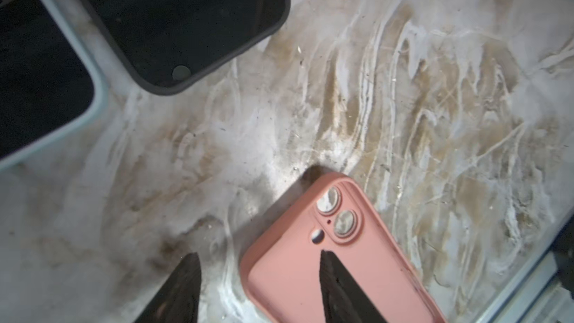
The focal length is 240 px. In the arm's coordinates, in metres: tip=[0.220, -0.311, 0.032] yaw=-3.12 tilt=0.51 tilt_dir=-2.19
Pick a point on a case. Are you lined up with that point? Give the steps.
Case: pixel (279, 276)
Where the gripper would land: (244, 240)
Gap right in the image ≈ 0.019 m
Gap up in the image ≈ -0.020 m
Image right, in the arm's axes = (cos(yaw), sin(yaw)) = (cos(-3.12), sin(-3.12)) = (-1.000, -0.022)
Image up, in the arm's axes = (-sin(yaw), cos(yaw)) = (0.022, -1.000)
Move = gap right × image right + gap up × image up = 0.019 × (-1.000, -0.022) + (-0.020) × (0.022, -1.000) = (-0.019, 0.020) m
New position = tip + move = (0.220, -0.311) + (-0.019, 0.020) = (0.201, -0.291) m
Length of the move = √((-0.019)² + 0.020²) = 0.028 m
Lined up (within 0.02 m)? 0.028 ≥ 0.02, so no
